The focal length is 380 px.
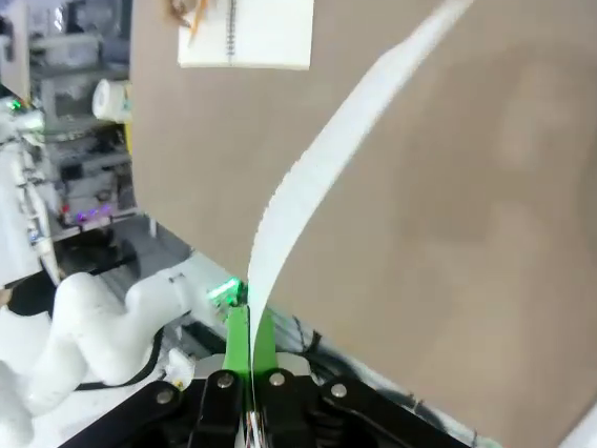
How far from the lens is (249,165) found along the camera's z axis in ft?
1.887

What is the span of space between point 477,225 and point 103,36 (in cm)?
262.6

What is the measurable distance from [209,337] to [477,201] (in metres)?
0.863

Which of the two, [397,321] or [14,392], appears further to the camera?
[14,392]

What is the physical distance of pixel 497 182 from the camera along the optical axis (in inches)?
12.88

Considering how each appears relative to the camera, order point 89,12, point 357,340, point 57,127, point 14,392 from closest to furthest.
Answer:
point 357,340
point 14,392
point 57,127
point 89,12

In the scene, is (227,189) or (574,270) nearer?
(574,270)

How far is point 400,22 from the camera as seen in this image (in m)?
0.346

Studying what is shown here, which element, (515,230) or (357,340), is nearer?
(515,230)

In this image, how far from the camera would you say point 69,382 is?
2.223 feet

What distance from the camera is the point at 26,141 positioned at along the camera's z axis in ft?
7.693

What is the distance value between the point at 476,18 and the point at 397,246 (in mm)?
261

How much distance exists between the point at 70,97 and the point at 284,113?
2749 millimetres

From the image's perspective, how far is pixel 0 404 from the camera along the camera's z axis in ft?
1.918

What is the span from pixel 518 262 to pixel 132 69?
2.705 ft

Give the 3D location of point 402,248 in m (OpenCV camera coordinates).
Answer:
(0.118, 0.027, 0.423)

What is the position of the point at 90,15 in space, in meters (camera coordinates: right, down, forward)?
(-1.764, -1.828, 2.603)

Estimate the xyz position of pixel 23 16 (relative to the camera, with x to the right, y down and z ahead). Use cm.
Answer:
(-167.2, -131.2, 165.7)

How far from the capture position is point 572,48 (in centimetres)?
24.1

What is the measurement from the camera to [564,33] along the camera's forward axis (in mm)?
240

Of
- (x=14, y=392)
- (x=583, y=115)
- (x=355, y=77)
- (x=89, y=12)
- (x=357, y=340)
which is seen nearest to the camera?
(x=583, y=115)

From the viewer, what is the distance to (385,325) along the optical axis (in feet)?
1.527

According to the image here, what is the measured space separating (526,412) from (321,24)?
0.512 m
